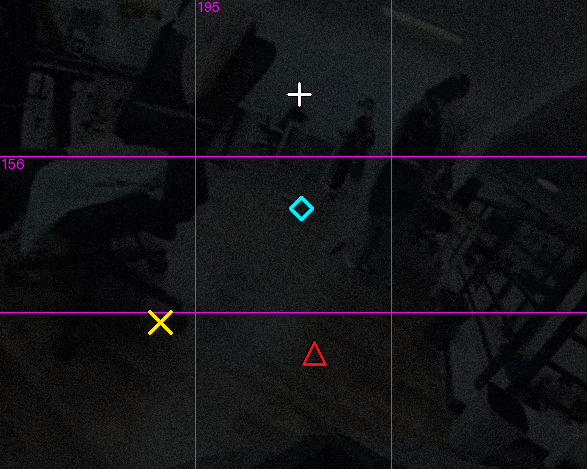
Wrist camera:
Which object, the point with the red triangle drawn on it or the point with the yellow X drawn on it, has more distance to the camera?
The point with the red triangle drawn on it
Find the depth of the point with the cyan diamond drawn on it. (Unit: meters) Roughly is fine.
3.3m
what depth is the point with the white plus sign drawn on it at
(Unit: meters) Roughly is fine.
5.7m
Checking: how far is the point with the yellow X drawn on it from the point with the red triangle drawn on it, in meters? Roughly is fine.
0.6m
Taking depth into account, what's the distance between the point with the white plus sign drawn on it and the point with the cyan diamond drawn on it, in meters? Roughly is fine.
3.4m
